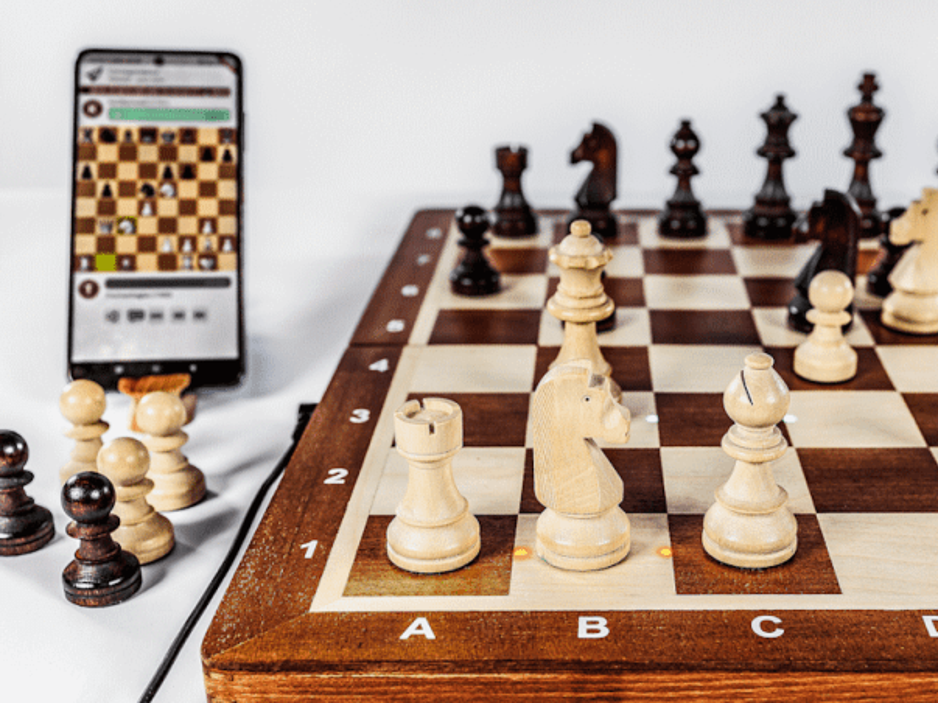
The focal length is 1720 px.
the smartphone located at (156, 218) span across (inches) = 3.2
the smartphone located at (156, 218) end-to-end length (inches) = 6.1
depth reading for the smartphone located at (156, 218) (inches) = 32.5
